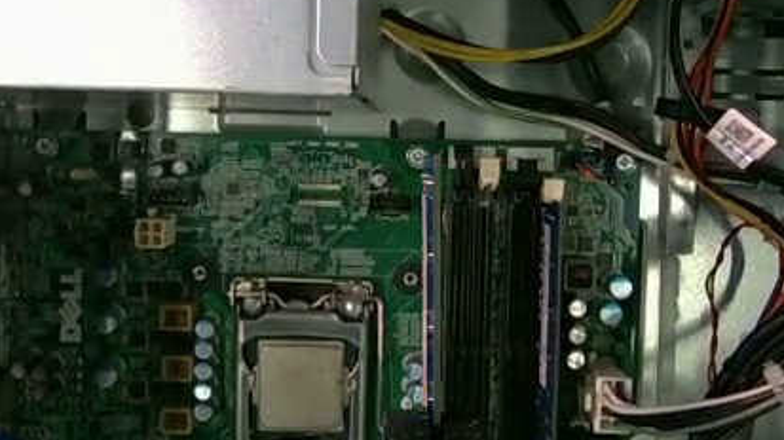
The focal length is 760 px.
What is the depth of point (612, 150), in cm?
26.1
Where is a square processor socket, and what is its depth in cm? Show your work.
Position in the image: (302, 374)
Edges: (298, 432), (301, 340)
Size in pixels = sqrt((301 - 298)^2 + (432 - 340)^2) = 92 px
Actual size ≈ 3.3 cm
Distance = focal length * actual size / size in pixels = 760 * 3.3 / 92 = 27.3 cm
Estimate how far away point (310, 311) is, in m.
0.262
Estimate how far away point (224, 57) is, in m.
0.124
